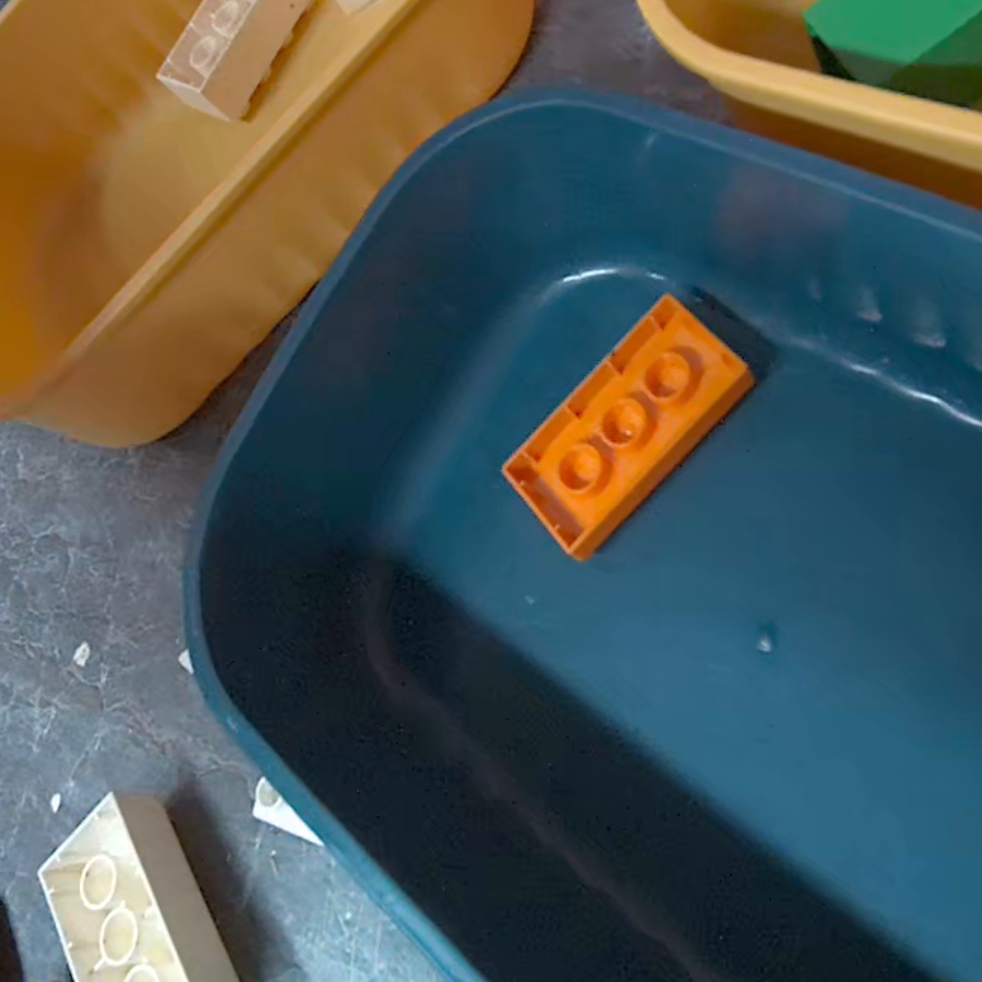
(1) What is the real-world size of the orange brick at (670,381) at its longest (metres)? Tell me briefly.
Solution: It's about 0.064 m long.
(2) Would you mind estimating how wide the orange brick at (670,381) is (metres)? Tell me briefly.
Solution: My estimate is 0.035 m.
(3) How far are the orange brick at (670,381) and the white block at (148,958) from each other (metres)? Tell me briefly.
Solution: Estimated: 0.199 m.
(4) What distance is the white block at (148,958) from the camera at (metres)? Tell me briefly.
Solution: Somewhere near 0.269 m.
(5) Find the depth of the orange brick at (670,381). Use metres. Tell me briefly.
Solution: Estimated at 0.269 m.
